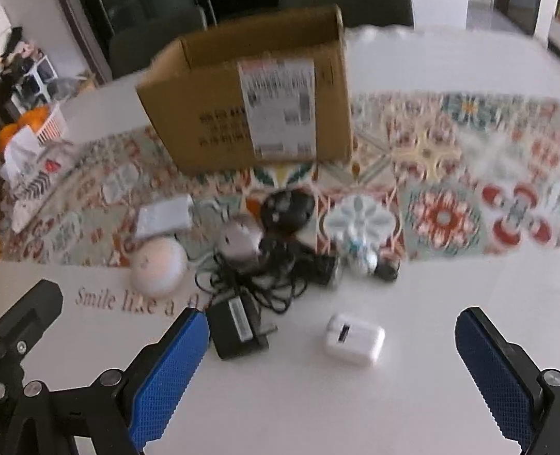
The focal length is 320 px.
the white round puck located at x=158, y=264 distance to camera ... 12.5 inches.
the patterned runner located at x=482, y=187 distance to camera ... 12.3 inches.
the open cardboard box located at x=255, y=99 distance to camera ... 12.2 inches.
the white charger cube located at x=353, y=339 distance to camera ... 8.7 inches.
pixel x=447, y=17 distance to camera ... 45.6 inches.
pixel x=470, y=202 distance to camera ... 12.0 inches.
